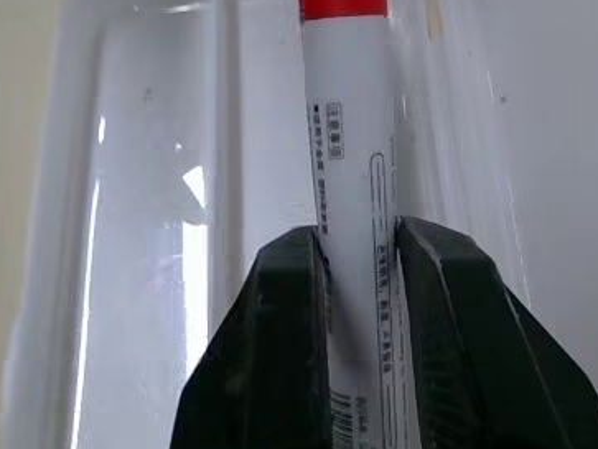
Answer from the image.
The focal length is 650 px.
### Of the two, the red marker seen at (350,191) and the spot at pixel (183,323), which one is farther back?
the spot at pixel (183,323)

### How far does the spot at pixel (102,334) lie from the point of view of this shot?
15.6 cm

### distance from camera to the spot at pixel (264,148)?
17.0 cm

